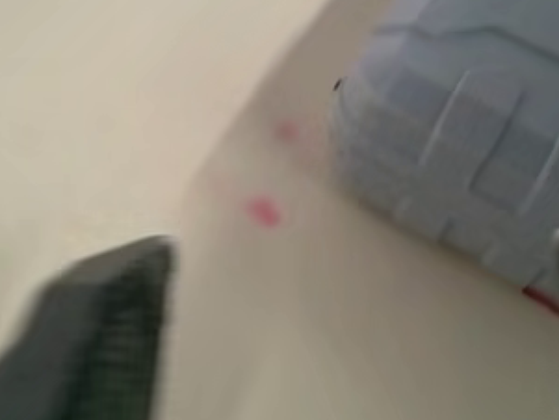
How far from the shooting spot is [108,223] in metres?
0.179

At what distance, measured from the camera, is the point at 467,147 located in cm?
16.0

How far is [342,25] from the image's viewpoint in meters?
0.221

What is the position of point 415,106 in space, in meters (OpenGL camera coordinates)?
(0.030, 0.023, -0.162)

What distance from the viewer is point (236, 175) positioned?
0.630 ft

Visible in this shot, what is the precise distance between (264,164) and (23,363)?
0.429ft

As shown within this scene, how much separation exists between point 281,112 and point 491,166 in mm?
65

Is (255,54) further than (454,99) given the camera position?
Yes

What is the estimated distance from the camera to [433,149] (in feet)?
0.536

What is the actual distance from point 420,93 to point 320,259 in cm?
4.8

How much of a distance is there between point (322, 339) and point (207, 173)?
5.3cm

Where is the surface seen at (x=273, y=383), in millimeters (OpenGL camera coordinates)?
(-1, -38, -163)

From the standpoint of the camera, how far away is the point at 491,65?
163 millimetres

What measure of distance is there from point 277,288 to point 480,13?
81mm

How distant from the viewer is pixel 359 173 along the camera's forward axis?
180mm

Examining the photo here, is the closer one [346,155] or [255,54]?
[346,155]

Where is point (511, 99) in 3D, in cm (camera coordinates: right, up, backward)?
(5.1, 2.4, -15.9)

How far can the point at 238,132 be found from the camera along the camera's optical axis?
199 mm

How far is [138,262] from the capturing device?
0.091 metres

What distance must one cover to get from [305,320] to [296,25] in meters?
0.093
